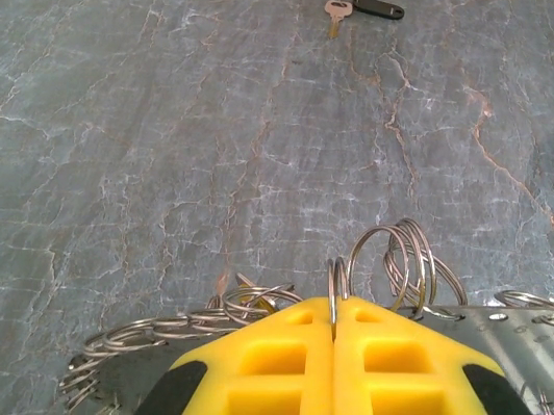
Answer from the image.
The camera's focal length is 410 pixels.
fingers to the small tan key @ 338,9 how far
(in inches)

The small tan key @ 338,9 is 12.9 inches away.

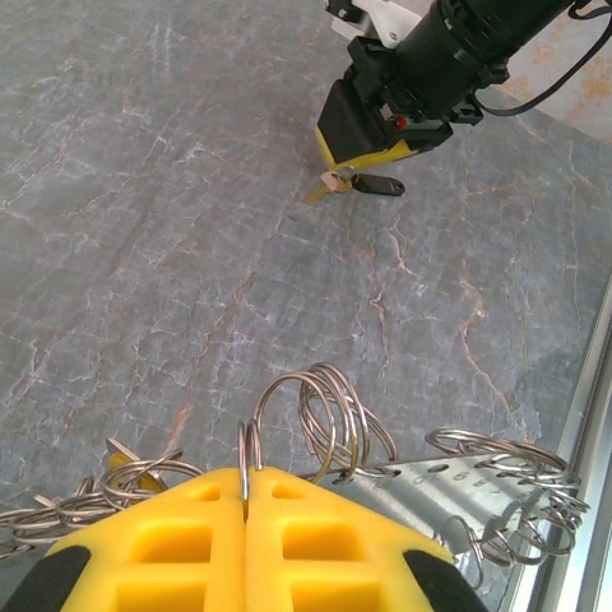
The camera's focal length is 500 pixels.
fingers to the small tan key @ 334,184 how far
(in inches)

The small tan key @ 334,184 is 14.0 inches away.

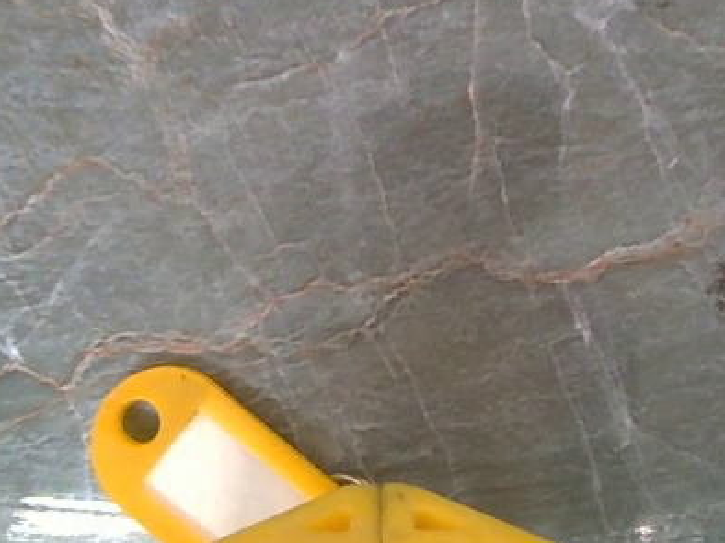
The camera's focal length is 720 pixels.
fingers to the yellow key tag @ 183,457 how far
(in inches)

The yellow key tag @ 183,457 is 1.2 inches away.

